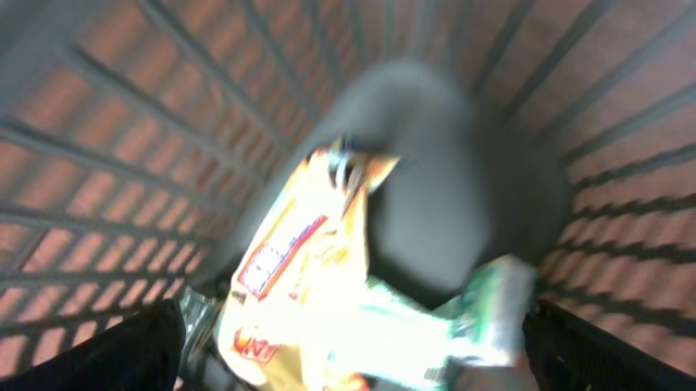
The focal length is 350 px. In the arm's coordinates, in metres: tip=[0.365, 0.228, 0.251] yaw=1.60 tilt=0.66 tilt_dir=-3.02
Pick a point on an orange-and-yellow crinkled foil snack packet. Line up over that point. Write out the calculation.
Orange-and-yellow crinkled foil snack packet: at (300, 275)
Where the gripper would land: (366, 287)
Error right in the picture ≈ -0.049 m
Error up in the picture ≈ 0.008 m
Picture right, in the arm's axes = (cos(yaw), sin(yaw)) = (cos(1.60), sin(1.60)) = (-0.029, 1.000)
Picture up, in the arm's axes = (-sin(yaw), cos(yaw)) = (-1.000, -0.029)
Move = error right × picture right + error up × picture up = -0.049 × (-0.029, 1.000) + 0.008 × (-1.000, -0.029) = (-0.007, -0.049) m
Target = tip + move = (0.365, 0.228) + (-0.007, -0.049) = (0.358, 0.179) m
Length of the move = √((-0.007)² + (-0.049)²) = 0.049 m
Already lined up (within 0.02 m)? 0.049 ≥ 0.02, so no
